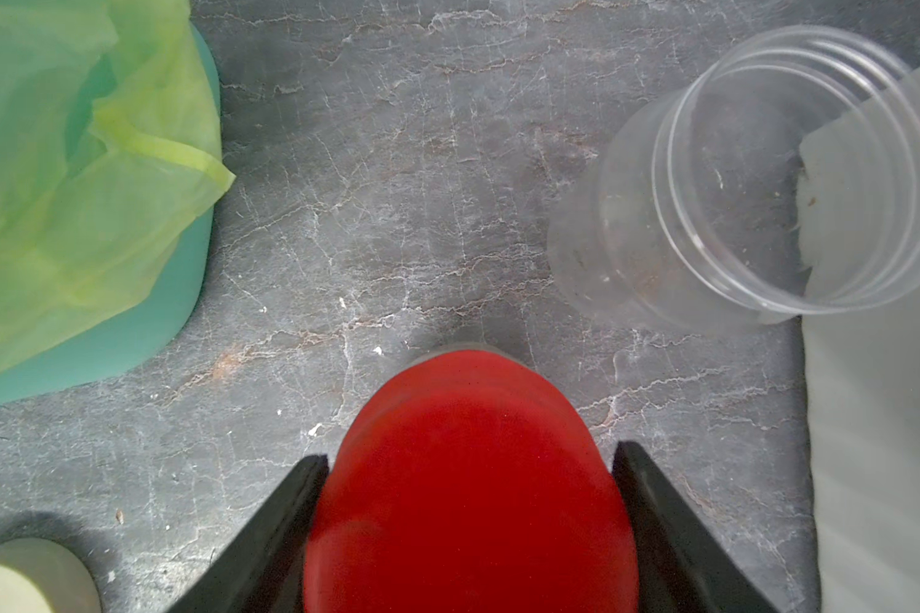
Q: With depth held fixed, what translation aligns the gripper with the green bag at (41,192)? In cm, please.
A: Left: 10.4 centimeters, then up: 5.5 centimeters.
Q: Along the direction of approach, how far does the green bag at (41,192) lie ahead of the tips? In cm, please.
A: 3.4 centimeters.
